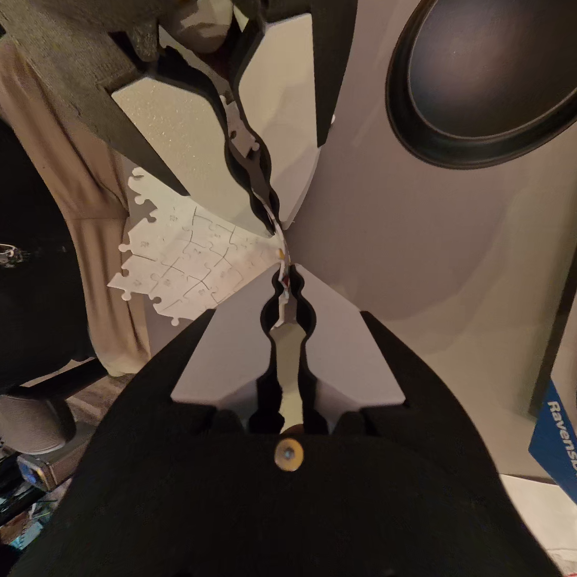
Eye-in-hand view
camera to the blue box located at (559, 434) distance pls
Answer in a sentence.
The camera is separated from the blue box located at (559, 434) by 11.6 cm.
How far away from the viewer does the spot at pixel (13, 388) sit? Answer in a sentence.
The spot at pixel (13, 388) has a depth from the camera of 29.8 cm.
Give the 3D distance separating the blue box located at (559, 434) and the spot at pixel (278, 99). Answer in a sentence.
The distance from the blue box located at (559, 434) to the spot at pixel (278, 99) is 19.2 cm.
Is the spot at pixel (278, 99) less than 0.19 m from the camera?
yep
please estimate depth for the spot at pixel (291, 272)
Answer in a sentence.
The distance between the lens and the spot at pixel (291, 272) is 12.5 cm.
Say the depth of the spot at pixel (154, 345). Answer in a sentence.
The spot at pixel (154, 345) appears at a camera distance of 27.4 cm.
